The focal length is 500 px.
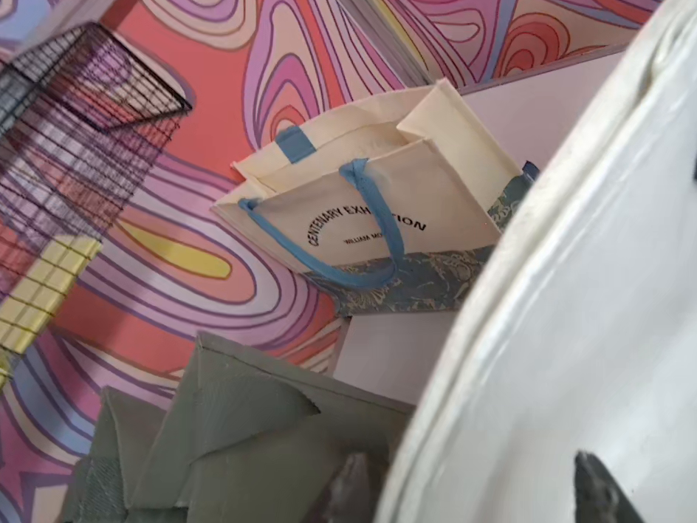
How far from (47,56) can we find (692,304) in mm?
577

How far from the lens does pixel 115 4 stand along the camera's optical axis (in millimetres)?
601

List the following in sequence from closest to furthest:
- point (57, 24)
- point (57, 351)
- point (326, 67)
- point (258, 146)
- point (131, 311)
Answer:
1. point (57, 24)
2. point (57, 351)
3. point (131, 311)
4. point (258, 146)
5. point (326, 67)

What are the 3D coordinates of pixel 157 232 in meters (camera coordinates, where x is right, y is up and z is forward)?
(-0.209, 0.036, 0.637)

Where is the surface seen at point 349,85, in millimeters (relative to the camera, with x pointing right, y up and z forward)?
(5, 278, 829)

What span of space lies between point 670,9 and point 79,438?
0.62 meters

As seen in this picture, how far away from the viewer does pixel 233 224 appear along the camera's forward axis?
0.67m

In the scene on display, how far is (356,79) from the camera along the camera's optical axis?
2.748 feet

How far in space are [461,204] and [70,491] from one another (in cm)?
35.8

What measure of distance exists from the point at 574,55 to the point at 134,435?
746 millimetres

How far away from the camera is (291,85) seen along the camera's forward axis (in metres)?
0.75

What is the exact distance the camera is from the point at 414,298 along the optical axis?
2.198 feet

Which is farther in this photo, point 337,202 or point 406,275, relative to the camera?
point 406,275

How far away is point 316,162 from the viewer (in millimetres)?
645

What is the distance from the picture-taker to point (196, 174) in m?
0.66

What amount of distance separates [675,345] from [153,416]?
1.360 ft

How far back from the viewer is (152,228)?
0.63 metres

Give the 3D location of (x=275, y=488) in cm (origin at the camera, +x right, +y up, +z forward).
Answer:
(-4.2, -13.7, 36.3)

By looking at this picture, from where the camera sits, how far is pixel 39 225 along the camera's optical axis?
0.56 metres

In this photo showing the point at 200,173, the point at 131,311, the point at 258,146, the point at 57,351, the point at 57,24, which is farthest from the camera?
the point at 258,146

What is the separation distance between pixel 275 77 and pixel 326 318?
34.0 centimetres

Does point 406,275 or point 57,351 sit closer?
point 57,351

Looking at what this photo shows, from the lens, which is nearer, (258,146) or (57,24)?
(57,24)
